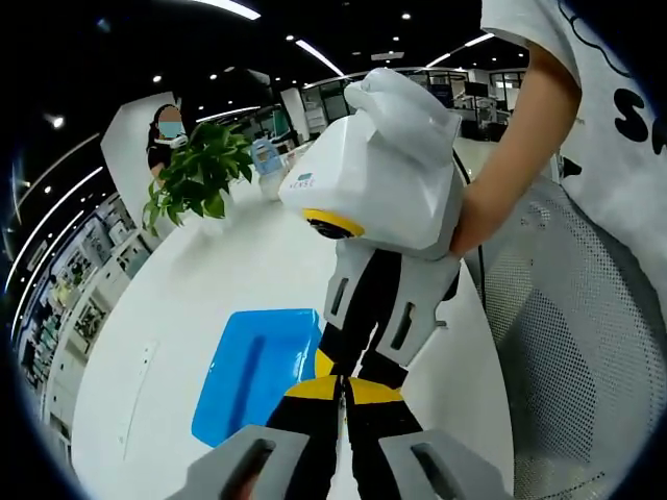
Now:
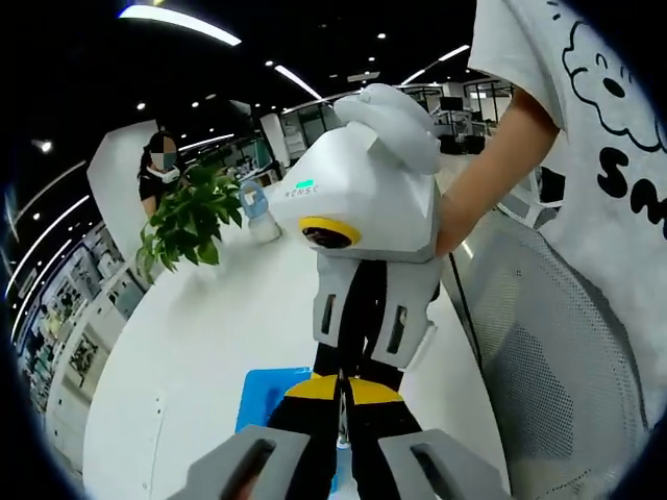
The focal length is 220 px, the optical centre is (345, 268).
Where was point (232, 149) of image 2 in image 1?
[251, 122]
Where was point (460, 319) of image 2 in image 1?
[473, 280]
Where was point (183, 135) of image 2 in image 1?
[201, 107]
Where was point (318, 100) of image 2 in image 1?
[340, 77]
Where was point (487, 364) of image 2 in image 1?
[503, 337]
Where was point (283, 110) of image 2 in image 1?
[304, 85]
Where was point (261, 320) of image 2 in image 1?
[259, 270]
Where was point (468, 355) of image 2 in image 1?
[481, 318]
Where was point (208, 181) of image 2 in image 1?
[220, 137]
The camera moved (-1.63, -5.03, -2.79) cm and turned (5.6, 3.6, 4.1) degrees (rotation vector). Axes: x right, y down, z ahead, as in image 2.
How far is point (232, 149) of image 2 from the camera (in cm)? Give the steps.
Same point in image 1: (251, 122)
Lens distortion: too large to triangulate
Depth: about 427.5 cm
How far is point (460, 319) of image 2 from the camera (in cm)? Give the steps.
Same point in image 1: (473, 280)
Lens distortion: too large to triangulate
Depth: about 31.5 cm
